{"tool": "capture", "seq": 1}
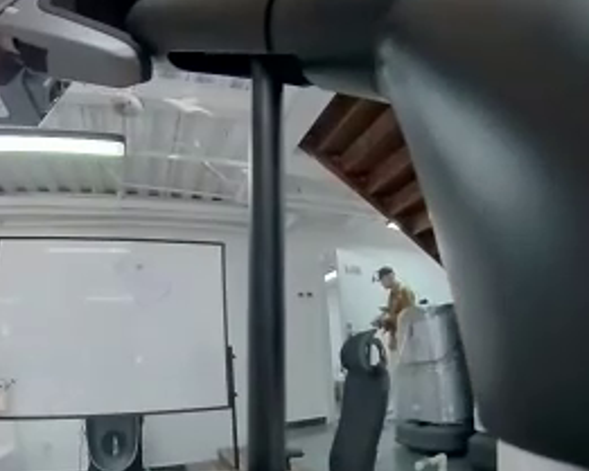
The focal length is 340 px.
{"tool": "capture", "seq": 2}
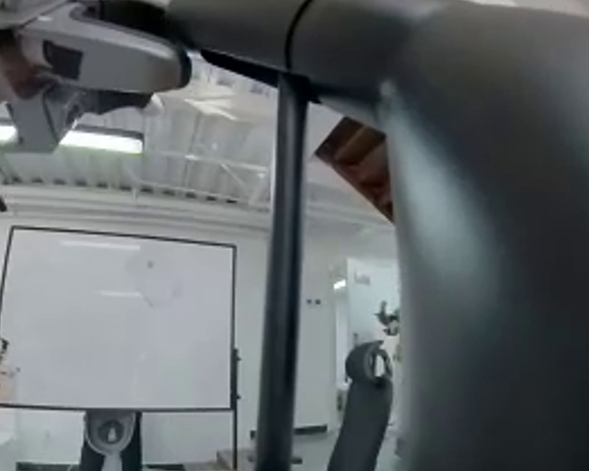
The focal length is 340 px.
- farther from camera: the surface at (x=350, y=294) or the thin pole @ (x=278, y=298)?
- The surface at (x=350, y=294)
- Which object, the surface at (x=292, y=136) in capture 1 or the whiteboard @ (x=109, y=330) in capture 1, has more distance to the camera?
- The surface at (x=292, y=136) in capture 1
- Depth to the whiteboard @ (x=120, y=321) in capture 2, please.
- 153 centimeters
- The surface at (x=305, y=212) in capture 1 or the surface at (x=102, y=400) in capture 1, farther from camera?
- The surface at (x=305, y=212) in capture 1
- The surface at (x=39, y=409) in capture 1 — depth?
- 118 centimeters
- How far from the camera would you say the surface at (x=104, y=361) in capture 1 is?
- 141 centimeters
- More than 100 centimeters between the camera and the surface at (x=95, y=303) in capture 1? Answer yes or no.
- Yes
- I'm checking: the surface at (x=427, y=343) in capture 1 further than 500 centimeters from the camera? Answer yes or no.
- No
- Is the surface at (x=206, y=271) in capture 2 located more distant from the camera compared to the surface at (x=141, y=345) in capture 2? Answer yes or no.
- Yes
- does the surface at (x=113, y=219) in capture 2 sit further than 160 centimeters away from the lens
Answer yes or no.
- Yes
